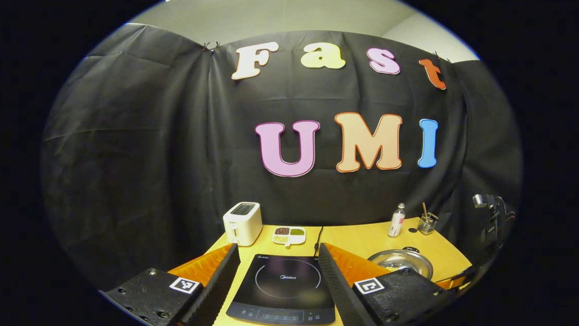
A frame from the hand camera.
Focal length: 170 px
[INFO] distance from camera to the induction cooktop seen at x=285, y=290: 12.5 inches.
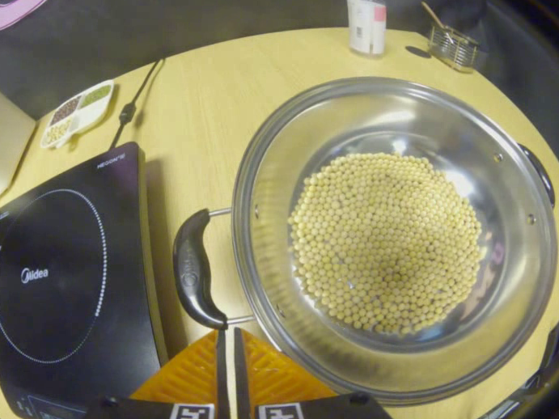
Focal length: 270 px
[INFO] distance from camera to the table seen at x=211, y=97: 13.4 inches.
